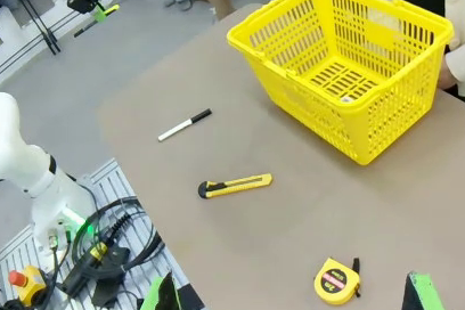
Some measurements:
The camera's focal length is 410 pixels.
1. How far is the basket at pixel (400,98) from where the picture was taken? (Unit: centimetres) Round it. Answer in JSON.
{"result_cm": 63}
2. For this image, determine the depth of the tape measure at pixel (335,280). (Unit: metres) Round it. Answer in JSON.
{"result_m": 0.58}
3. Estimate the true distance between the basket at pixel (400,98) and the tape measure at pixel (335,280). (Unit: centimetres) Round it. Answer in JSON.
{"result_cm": 29}
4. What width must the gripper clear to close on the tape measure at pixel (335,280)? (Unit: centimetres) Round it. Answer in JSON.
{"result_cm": 7}
